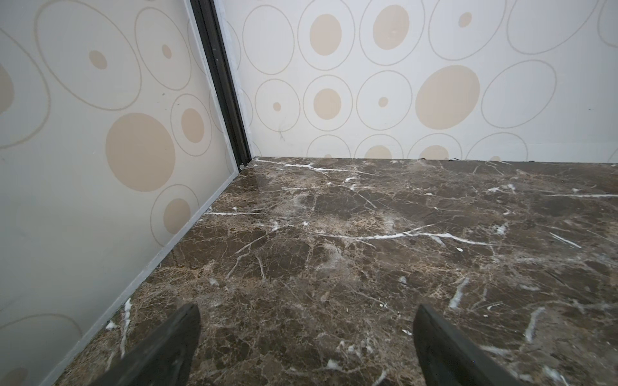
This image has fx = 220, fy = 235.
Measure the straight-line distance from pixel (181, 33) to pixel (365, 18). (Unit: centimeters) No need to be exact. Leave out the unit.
32
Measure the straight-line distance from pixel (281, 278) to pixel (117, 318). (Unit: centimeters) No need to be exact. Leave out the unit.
17
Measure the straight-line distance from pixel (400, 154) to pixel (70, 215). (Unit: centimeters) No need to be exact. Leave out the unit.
53
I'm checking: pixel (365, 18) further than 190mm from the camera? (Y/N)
Y
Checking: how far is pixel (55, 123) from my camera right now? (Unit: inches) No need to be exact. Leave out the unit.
9
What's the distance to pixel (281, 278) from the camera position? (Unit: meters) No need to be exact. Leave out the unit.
0.24
